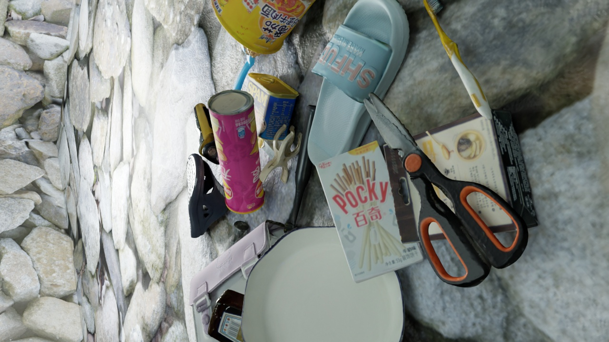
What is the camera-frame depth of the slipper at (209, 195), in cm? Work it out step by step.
Opposite edges: (194, 153), (202, 235)
True size across the line of sight ≈ 17.3 cm
Size in pixels = √((202 − 194)² + (235 − 153)²) = 82 px
Focal length ≈ 440 px
Depth = focal length × true size / size in pixels = 440 × 17.3 / 82 = 92.8 cm
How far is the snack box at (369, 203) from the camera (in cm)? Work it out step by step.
Opposite edges: (345, 152), (390, 272)
True size across the line of sight ≈ 15.6 cm
Size in pixels = √((390 − 345)² + (272 − 152)²) = 128 px
Depth = focal length × true size / size in pixels = 440 × 15.6 / 128 = 53.6 cm
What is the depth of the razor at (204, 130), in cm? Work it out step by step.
Opposite edges: (199, 103), (210, 161)
True size across the line of sight ≈ 12.7 cm
Size in pixels = √((210 − 199)² + (161 − 103)²) = 59 px
Depth = focal length × true size / size in pixels = 440 × 12.7 / 59 = 94.7 cm
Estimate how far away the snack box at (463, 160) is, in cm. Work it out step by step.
Opposite edges: (391, 191), (525, 165)
True size across the line of sight ≈ 13.9 cm
Size in pixels = √((525 − 391)² + (191 − 165)²) = 136 px
Depth = focal length × true size / size in pixels = 440 × 13.9 / 136 = 45.0 cm
